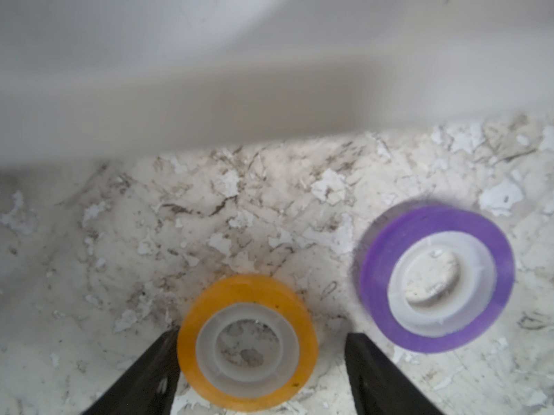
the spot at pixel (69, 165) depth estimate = 0.08m.
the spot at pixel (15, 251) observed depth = 0.08m.
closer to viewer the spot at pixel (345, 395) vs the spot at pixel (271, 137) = The spot at pixel (271, 137).
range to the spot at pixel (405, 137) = 0.09m.
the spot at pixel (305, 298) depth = 0.09m.
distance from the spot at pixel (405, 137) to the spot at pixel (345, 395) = 0.10m.
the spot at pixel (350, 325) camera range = 0.10m.
